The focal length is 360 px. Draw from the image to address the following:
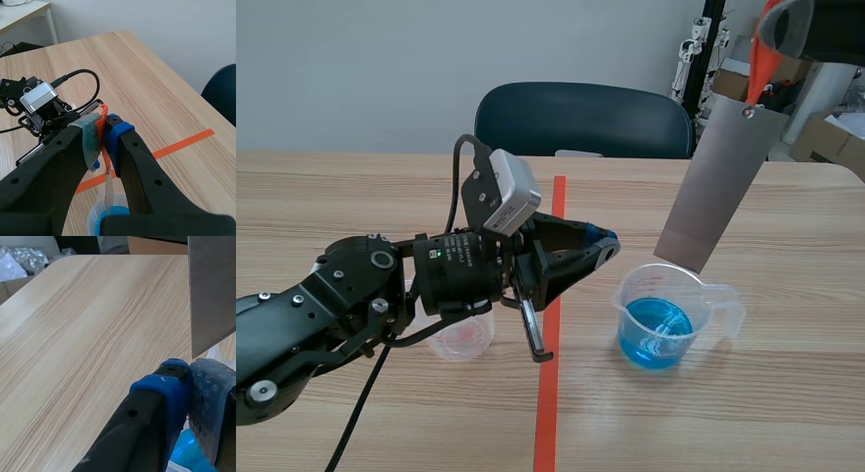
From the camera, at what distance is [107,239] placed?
2.603 m

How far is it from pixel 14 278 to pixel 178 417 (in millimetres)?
2109

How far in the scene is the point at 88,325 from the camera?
48.6 cm

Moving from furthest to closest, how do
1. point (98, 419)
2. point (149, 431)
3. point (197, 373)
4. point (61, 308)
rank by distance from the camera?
1. point (61, 308)
2. point (98, 419)
3. point (197, 373)
4. point (149, 431)

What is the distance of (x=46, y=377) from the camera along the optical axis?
0.411m

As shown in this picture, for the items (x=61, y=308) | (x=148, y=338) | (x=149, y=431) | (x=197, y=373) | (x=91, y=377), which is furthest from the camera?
(x=61, y=308)

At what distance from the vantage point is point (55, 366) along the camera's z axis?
0.424m

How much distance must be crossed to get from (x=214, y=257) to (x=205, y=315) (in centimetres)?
2.7

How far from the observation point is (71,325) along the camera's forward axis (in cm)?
49.4

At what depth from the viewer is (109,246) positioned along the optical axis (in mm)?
2627

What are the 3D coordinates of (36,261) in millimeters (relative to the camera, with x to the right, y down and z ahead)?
(-473, -541, 2201)

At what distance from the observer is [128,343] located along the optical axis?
1.415 ft

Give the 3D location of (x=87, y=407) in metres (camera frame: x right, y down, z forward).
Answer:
(-0.030, 0.053, 0.355)

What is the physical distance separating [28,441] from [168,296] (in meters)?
0.283

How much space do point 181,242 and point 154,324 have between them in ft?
1.152

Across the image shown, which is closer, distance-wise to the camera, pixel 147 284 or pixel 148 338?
pixel 148 338

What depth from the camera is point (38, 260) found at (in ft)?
7.241

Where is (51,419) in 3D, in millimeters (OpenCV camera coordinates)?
(-64, 65, 352)

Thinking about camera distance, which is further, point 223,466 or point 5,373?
point 5,373

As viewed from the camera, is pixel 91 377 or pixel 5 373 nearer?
pixel 91 377

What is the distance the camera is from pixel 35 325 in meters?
0.516

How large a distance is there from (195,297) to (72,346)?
0.300 metres
